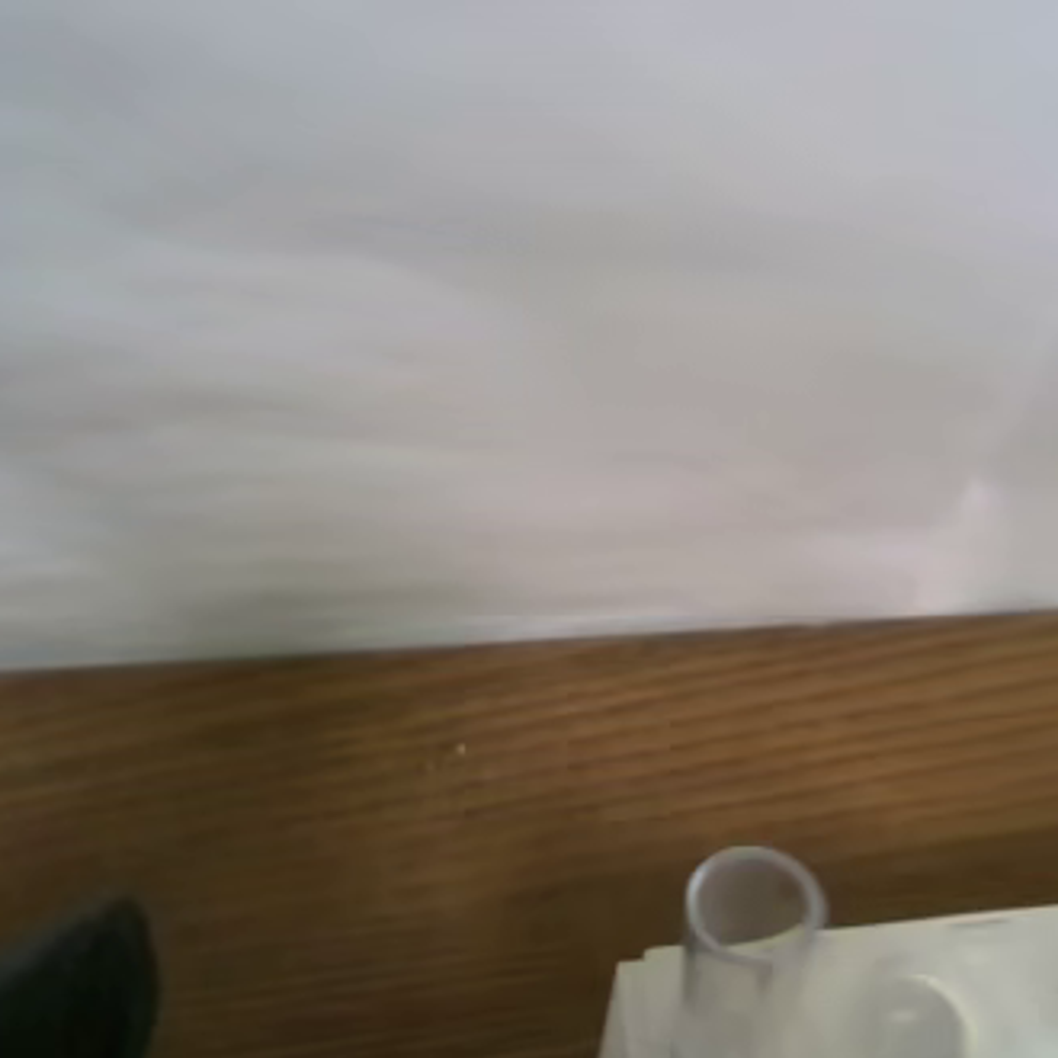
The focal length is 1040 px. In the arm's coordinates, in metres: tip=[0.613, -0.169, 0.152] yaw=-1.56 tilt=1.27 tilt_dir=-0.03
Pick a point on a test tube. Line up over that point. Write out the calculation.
Test tube: at (745, 1011)
Spot straight below the gripper: below the picture
Gap right in the picture ≈ 0.020 m
Gap up in the picture ≈ 0.025 m
Picture right, in the arm's axes = (cos(yaw), sin(yaw)) = (cos(-1.56), sin(-1.56)) = (0.011, -1.000)
Picture up, in the arm's axes = (-sin(yaw), cos(yaw)) = (1.000, 0.011)
Move = gap right × picture right + gap up × picture up = 0.020 × (0.011, -1.000) + 0.025 × (1.000, 0.011) = (0.025, -0.020) m
Target = tip + move = (0.613, -0.169) + (0.025, -0.020) = (0.638, -0.189) m
Length of the move = √(0.025² + (-0.020)²) = 0.032 m
Lined up to begin with (within 0.02 m)? 0.032 ≥ 0.02, so no
